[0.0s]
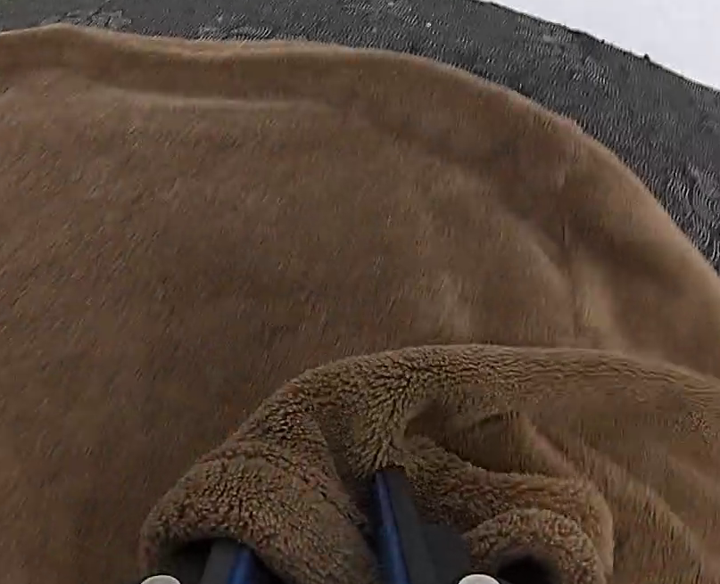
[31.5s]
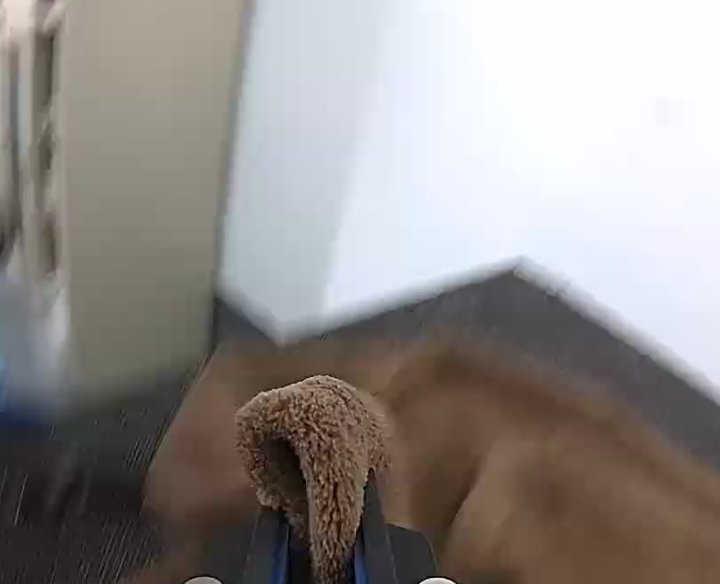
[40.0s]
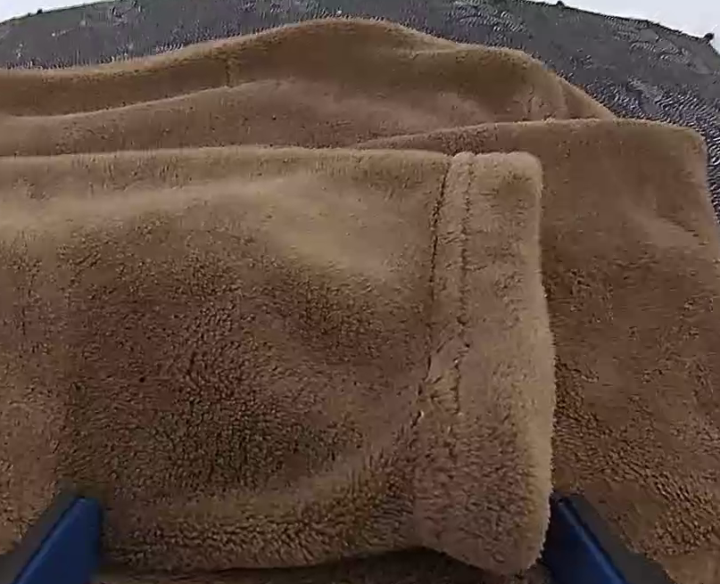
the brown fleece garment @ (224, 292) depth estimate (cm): 12.1
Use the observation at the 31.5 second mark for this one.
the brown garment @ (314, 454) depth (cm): 9.9
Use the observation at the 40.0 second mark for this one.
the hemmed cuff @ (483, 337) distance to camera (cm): 10.9
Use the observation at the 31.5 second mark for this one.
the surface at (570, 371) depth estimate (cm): 54.7
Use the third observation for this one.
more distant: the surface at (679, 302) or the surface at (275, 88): surface at (275, 88)
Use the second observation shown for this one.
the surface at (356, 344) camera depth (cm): 48.6
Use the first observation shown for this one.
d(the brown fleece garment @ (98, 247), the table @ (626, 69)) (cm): 37.1
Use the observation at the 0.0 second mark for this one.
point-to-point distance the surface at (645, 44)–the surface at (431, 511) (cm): 47.0
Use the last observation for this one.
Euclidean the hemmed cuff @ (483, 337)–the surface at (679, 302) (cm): 7.1
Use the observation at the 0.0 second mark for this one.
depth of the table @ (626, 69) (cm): 35.2
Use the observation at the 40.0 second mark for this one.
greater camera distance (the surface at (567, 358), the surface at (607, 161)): surface at (607, 161)
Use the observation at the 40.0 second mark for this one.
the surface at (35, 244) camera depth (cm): 12.8
